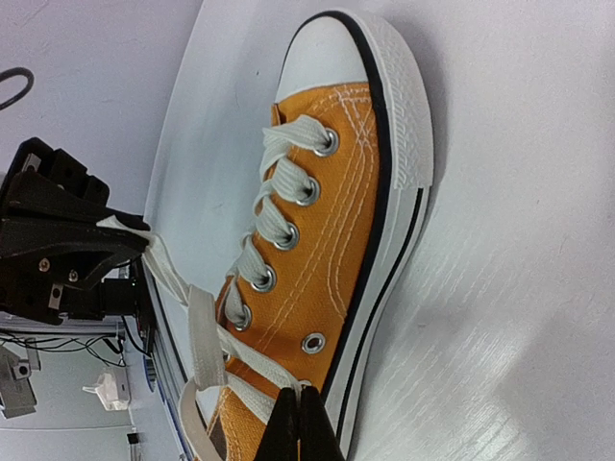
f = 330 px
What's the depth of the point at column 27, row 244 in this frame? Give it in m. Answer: 0.117 m.
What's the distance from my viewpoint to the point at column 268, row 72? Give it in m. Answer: 0.237 m.
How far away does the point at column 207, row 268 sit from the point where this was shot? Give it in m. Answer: 0.305 m.
